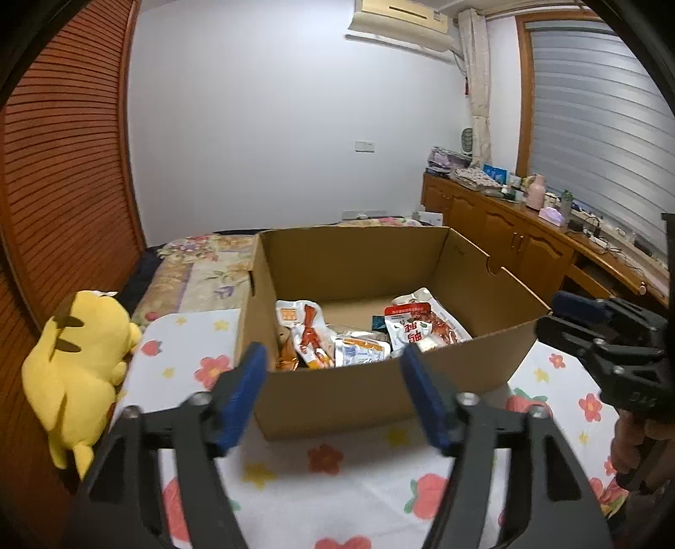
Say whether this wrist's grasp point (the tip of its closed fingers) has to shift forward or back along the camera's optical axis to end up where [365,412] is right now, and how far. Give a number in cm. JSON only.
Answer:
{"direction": "forward", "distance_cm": 7.4}

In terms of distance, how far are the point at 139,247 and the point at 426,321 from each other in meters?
1.166

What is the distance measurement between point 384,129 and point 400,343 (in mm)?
2041

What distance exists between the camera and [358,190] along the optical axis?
210.3 cm

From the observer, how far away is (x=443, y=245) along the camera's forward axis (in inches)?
15.86

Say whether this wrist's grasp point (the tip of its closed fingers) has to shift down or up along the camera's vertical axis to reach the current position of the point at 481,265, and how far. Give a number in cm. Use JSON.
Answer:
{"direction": "up", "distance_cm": 5.5}

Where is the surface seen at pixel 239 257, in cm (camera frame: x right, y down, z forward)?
(-43.2, -10.2, 111.1)

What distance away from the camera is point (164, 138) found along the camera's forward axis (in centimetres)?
144.1

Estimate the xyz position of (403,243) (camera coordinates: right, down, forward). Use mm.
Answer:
(105, -57, 389)

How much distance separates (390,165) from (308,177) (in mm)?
708

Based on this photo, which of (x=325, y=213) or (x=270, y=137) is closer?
(x=270, y=137)

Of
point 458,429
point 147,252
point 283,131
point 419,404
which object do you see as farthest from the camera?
point 283,131

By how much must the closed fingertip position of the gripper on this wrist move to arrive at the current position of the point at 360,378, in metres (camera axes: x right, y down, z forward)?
(0.018, 0.033, 0.039)

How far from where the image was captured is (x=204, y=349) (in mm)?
313

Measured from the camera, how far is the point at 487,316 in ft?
1.006

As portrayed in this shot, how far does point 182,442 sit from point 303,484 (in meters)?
0.189

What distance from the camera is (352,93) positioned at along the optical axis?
1.630 metres

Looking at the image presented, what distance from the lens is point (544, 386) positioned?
0.831 feet

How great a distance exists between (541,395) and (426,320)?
8.21 inches

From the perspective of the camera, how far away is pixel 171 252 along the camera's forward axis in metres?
1.027

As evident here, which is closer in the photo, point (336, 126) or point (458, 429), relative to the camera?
point (458, 429)

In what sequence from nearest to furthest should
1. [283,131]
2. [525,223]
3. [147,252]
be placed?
[147,252], [525,223], [283,131]

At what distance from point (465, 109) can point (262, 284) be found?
255.4cm

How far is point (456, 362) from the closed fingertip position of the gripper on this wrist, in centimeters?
12.2

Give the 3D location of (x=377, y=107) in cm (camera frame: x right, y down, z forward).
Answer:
(34.1, -138.9, 172.8)

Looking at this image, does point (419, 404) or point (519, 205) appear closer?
point (419, 404)

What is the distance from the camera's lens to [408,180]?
2140 mm
